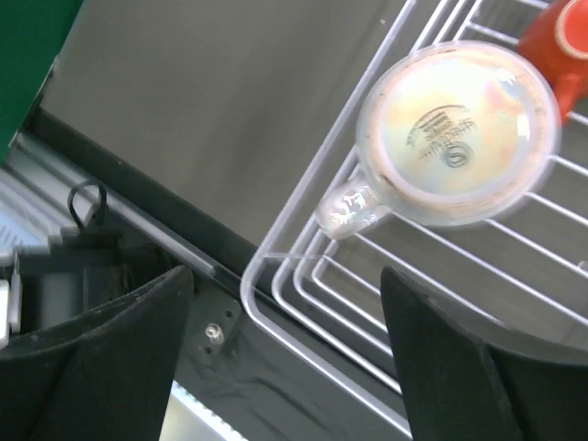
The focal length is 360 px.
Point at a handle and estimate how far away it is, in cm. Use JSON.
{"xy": [352, 209], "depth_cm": 19.9}
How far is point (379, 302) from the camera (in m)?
0.296
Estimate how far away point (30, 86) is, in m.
0.409
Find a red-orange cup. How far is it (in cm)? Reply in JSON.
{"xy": [554, 43], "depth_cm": 20.7}
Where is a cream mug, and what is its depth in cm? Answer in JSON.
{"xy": [457, 137], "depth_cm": 16.2}
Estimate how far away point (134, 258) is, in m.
0.298
